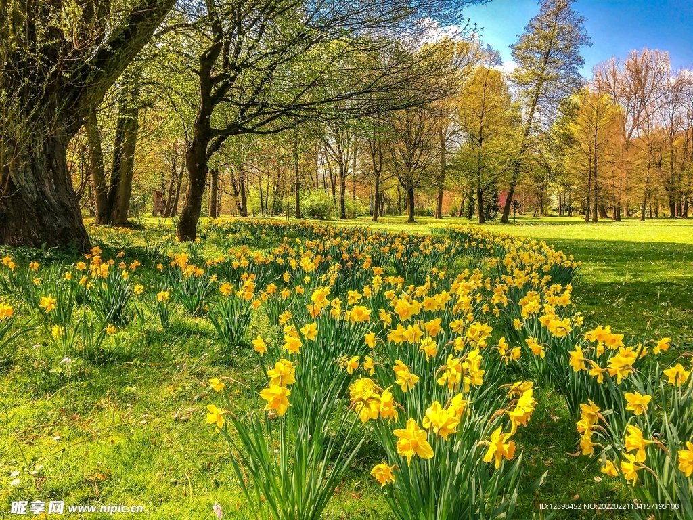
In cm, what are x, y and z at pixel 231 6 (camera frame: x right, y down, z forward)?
(-189, -417, 625)

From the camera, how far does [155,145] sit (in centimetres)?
1361

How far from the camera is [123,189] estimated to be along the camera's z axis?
11523 mm

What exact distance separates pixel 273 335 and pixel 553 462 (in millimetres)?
2230

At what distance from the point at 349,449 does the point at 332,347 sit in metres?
0.55

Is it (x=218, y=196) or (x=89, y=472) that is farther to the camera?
(x=218, y=196)

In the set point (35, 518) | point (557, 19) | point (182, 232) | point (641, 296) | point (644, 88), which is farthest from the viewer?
point (644, 88)

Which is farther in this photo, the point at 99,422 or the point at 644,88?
the point at 644,88

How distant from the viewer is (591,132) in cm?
2722

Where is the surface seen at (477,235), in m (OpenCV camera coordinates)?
(2.86, -0.53, 8.30)

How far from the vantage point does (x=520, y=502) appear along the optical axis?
5.31 ft

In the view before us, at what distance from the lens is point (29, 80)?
4648 millimetres

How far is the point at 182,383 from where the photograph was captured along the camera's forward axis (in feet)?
8.25

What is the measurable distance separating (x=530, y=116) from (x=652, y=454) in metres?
27.6

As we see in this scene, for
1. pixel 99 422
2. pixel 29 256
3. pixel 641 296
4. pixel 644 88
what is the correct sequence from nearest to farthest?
pixel 99 422, pixel 29 256, pixel 641 296, pixel 644 88

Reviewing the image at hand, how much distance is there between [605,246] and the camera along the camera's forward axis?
1144cm

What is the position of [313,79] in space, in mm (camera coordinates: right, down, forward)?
(-631, -3465, 7301)

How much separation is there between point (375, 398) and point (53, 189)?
5916 millimetres

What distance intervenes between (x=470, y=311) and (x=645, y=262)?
308 inches

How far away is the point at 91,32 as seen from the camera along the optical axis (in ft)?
16.6

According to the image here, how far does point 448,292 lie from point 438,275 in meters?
1.15

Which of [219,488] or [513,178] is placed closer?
[219,488]

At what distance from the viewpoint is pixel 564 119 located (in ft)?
80.8
